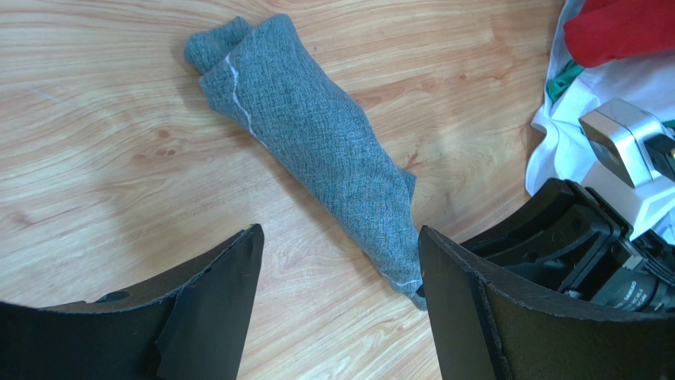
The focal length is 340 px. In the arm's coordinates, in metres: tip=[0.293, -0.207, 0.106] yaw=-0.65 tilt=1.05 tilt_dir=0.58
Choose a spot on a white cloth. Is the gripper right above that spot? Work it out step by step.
White cloth: pixel (636, 78)
Spot straight below the gripper: (269, 230)
Error right in the picture: about 0.389 m
Error up in the picture: about 0.168 m
Picture right, in the arm's axes = (cos(yaw), sin(yaw)) = (cos(-0.65), sin(-0.65)) = (0.796, -0.605)
Picture up, in the arm's axes = (-sin(yaw), cos(yaw)) = (0.605, 0.796)
Move = error right * picture right + error up * picture up = 0.389 * (0.796, -0.605) + 0.168 * (0.605, 0.796) = (0.411, -0.102) m
New position = tip + move = (0.293, -0.207) + (0.411, -0.102) = (0.704, -0.309) m
Length of the move = sqrt(0.411^2 + (-0.102)^2) = 0.423 m
Lined up (within 0.02 m)? 0.423 >= 0.02, so no
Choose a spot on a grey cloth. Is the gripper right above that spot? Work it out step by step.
Grey cloth: pixel (268, 87)
Spot straight below the gripper: (269, 230)
Error right in the picture: about -0.018 m
Error up in the picture: about 0.081 m
Picture right, in the arm's axes = (cos(yaw), sin(yaw)) = (cos(-0.65), sin(-0.65)) = (0.796, -0.605)
Picture up, in the arm's axes = (-sin(yaw), cos(yaw)) = (0.605, 0.796)
Move = error right * picture right + error up * picture up = -0.018 * (0.796, -0.605) + 0.081 * (0.605, 0.796) = (0.035, 0.075) m
New position = tip + move = (0.293, -0.207) + (0.035, 0.075) = (0.328, -0.132) m
Length of the move = sqrt(0.035^2 + 0.075^2) = 0.083 m
Lined up (within 0.02 m)? 0.083 >= 0.02, so no
